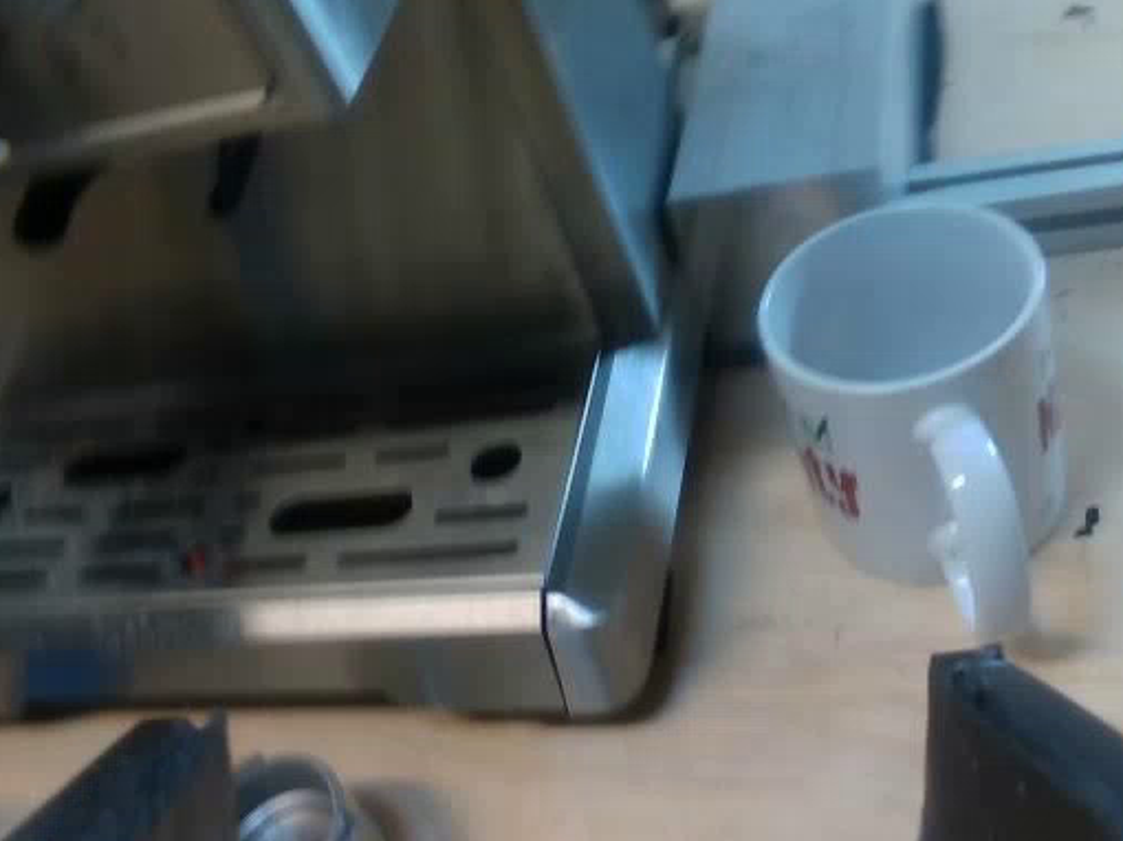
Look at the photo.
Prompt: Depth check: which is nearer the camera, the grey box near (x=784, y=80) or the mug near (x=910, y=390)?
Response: mug

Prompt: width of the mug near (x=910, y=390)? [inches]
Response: 3.1

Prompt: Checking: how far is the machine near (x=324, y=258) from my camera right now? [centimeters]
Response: 48.1

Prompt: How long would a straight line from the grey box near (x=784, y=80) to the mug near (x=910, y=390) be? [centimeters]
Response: 19.3

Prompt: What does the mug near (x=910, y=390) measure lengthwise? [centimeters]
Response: 12.0

